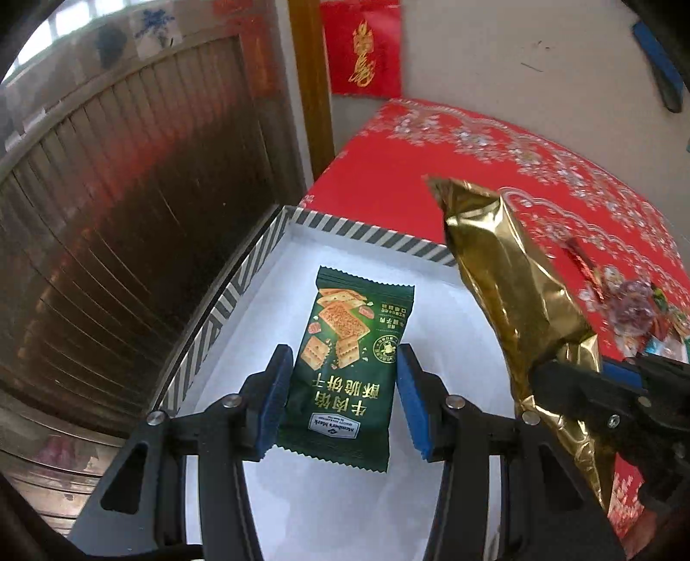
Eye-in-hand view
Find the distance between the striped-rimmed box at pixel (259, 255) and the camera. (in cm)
19.1 cm

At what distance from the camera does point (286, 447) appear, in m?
0.100 m

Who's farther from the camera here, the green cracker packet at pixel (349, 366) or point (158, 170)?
point (158, 170)

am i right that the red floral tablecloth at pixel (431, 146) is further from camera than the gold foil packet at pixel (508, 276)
yes

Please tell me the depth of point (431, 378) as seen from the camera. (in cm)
9.0 cm

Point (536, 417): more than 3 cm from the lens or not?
yes

